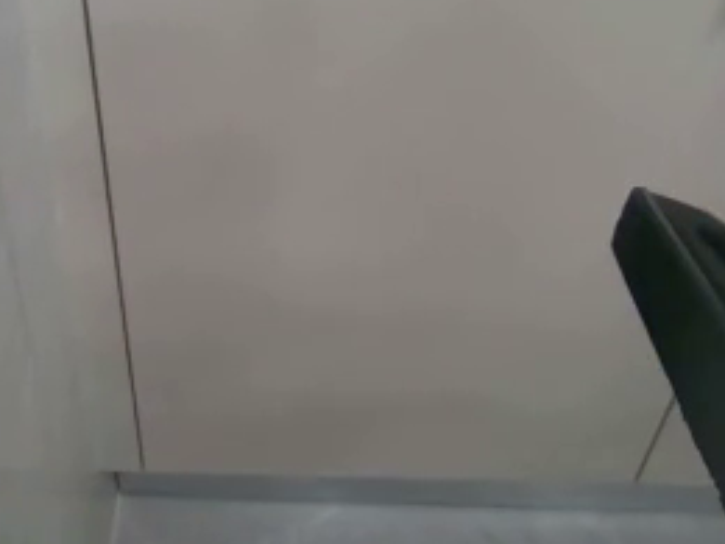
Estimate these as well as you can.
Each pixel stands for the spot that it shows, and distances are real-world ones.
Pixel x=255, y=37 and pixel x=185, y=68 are 41mm apart.
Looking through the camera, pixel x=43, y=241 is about 491mm away.
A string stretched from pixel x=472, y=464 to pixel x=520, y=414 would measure 66mm.
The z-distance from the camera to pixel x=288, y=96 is 497mm.
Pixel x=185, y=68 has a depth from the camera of 476mm.
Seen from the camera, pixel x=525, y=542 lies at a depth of 842mm.
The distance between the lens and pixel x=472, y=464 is 743mm.
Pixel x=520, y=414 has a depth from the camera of 706mm.
